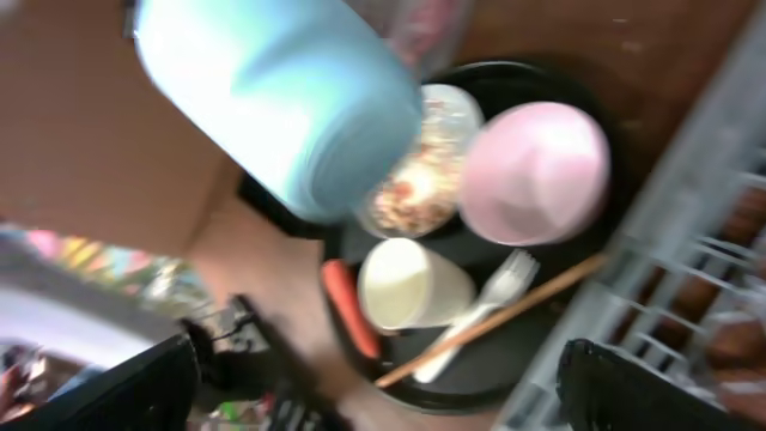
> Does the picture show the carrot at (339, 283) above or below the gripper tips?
above
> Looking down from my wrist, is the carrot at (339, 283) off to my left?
yep
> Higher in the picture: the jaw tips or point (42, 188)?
point (42, 188)
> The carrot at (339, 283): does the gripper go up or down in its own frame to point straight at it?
down
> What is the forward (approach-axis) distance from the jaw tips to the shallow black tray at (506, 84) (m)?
0.35 m
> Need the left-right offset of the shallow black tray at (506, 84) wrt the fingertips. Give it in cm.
right 13 cm
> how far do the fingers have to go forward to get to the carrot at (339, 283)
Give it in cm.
32 cm
